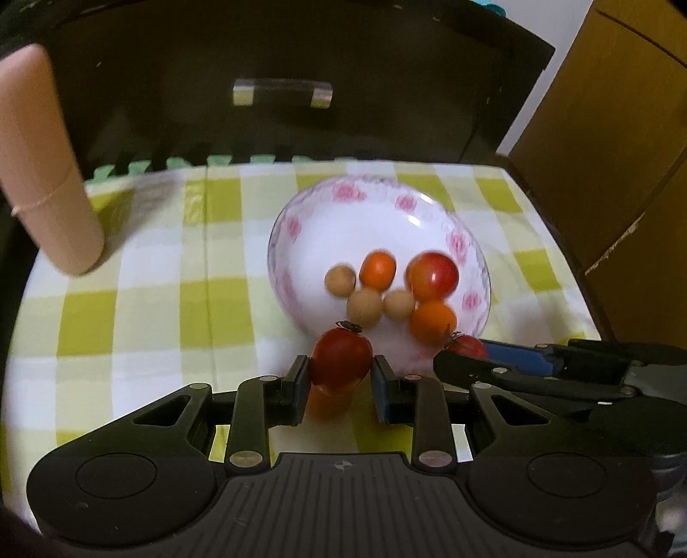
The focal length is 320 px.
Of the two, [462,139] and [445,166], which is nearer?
[462,139]

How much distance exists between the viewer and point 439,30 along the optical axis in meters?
0.215

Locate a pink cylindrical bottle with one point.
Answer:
[47,171]

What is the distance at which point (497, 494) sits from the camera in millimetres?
45

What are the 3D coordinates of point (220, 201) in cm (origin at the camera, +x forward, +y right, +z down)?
(27.5, -11.4, -8.3)

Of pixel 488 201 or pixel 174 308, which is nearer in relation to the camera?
pixel 174 308

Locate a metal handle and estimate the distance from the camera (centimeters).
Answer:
[284,92], 24.3 centimeters

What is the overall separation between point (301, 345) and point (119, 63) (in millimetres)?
301

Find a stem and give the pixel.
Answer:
(454,335)

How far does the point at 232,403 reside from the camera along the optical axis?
9.4 cm

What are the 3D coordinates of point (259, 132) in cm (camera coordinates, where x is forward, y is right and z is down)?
(29.1, -8.5, -16.1)

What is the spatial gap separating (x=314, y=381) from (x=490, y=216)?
0.298 m

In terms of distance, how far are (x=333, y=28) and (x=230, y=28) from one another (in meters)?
0.089

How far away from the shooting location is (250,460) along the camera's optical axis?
6.0 centimetres

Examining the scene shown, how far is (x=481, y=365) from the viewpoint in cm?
15.5

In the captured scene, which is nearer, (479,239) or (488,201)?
(479,239)

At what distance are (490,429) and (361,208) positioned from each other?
0.248 metres

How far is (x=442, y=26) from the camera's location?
0.211m

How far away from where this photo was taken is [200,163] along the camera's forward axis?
30.0cm

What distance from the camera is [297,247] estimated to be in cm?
25.3

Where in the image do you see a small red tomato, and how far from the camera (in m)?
(341, 360), 0.144 m

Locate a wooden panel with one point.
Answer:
[609,128]
